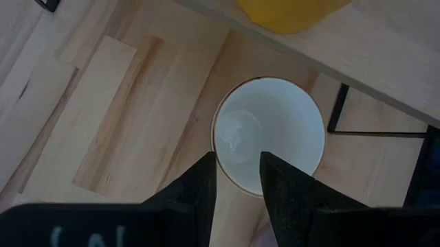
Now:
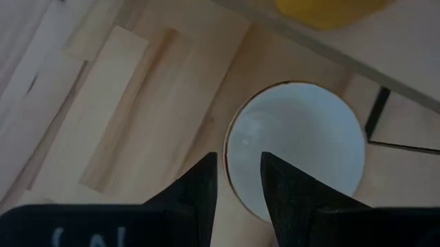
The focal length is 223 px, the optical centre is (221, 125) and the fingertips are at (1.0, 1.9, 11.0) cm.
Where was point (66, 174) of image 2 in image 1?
[59, 175]
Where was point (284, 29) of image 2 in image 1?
[255, 35]
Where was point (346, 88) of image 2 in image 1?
[313, 85]
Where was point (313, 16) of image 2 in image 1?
[276, 25]
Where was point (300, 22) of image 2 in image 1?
[267, 29]
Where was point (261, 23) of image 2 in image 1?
[236, 30]
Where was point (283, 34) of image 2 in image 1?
[255, 38]
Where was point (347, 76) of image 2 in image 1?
[313, 75]
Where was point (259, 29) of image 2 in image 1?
[236, 36]
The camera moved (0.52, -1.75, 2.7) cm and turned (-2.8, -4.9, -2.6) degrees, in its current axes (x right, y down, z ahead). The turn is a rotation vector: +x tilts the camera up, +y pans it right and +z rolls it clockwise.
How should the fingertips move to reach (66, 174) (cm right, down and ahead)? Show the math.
Same point in image 1: (59, 175)
Lens distortion: small
Without the rotation = (59, 175) rotated by (2.8, 4.9, 2.6) degrees = (86, 155)
Shift in x = 86 - 66 = 20 px
Pixels from centre = 86 - 221 = -135 px
Depth = (focal length × move right - pixels from centre × move ahead) / shift = (223 × 0.52 - (-135) × 2.7) / 20 = (115.96 - (-364.5)) / 20 = 480.46 / 20 = 24.0 cm
Right of the camera ≈ -16.9 cm
Down from the camera ≈ 5.4 cm
Offset = (right, down, depth) - fingertips = (-16.9, 5.4, 24.0) - (1.0, 1.9, 11.0) = (-17.9, 3.5, 13.0) cm
Between the fingers? no
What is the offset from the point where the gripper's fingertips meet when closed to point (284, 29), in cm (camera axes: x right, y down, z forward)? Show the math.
Same point in image 1: (255, 35)
Lens distortion: small
Without the rotation = (255, 35) rotated by (2.8, 4.9, 2.6) degrees = (280, 22)
Shift in y = 22 - 29 = -7 px, too small to triangulate
Depth ≈ 12.7 cm
Right of the camera = (x - centre x) × depth / focal length = (284 - 221) × 12.7 / 223 = 3.6 cm
Down from the camera = (y - centre y) × depth / focal length = (29 - 125) × 12.7 / 223 = -5.5 cm
Offset = (right, down, depth) - fingertips = (3.6, -5.5, 12.7) - (1.0, 1.9, 11.0) = (2.6, -7.4, 1.7) cm
Between the fingers? no
